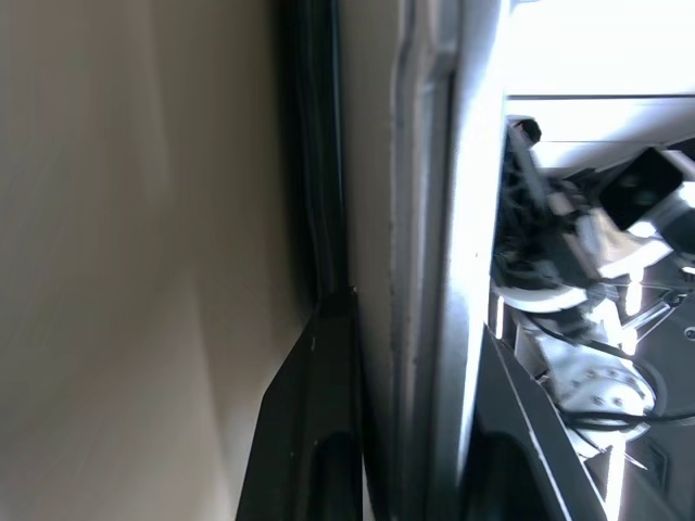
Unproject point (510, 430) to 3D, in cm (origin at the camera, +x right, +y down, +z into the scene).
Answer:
(2.3, 2.4, 6.0)

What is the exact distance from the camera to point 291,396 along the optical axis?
2.58 inches

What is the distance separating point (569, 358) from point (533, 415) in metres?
0.26

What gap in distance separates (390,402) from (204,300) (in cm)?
5.0

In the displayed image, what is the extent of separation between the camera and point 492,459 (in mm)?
60

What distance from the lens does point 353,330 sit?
7.5cm

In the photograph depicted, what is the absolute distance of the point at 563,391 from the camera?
298 millimetres

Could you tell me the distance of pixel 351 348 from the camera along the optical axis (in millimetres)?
71

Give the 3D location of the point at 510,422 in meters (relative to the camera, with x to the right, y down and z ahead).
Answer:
(0.023, 0.023, 0.061)

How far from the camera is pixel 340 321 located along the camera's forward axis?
7.6cm

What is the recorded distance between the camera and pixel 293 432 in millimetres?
61

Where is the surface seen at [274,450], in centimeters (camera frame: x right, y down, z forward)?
(-1.0, 2.7, 6.0)

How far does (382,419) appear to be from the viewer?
0.210 ft

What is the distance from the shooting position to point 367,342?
70 millimetres

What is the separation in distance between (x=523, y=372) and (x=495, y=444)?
1.6 centimetres

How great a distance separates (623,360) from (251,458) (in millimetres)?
307
